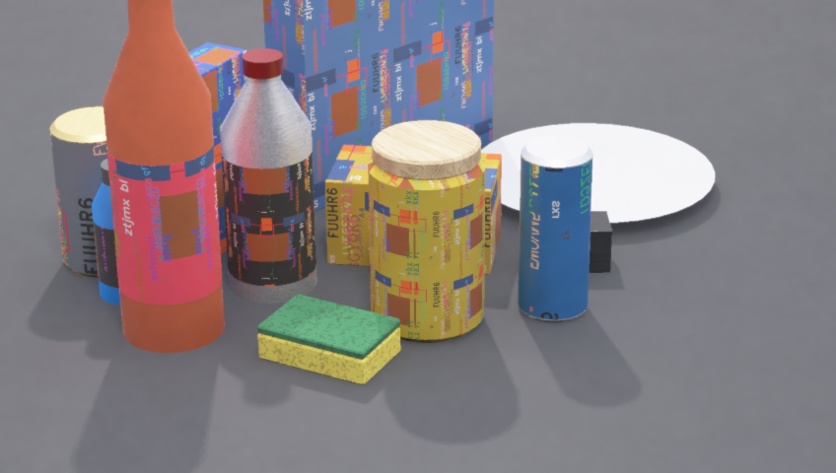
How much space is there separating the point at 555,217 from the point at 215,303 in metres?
0.258

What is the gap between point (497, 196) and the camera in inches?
58.72

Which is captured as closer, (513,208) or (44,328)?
(44,328)

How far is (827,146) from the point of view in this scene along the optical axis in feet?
5.571

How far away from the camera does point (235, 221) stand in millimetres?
1412

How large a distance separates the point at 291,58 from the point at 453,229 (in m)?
0.275

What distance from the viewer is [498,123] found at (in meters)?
1.752

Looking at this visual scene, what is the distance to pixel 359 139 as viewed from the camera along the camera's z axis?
1.589m

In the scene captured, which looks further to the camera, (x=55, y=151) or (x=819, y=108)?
(x=819, y=108)

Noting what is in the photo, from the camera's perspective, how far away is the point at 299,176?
4.584ft

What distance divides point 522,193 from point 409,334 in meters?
0.133

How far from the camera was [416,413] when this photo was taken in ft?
4.215

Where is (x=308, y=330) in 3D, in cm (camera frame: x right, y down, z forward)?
(-7.9, 6.8, 133.6)

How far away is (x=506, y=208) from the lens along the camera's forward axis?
5.194ft

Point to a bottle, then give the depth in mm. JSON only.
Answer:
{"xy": [268, 186], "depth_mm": 1388}

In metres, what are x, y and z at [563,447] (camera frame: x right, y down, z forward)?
(0.097, 0.141, 1.244)

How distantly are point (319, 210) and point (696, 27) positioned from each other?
594 millimetres

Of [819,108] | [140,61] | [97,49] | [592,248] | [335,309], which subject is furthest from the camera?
[97,49]

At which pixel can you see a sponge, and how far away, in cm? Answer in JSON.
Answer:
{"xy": [329, 339], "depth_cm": 132.4}
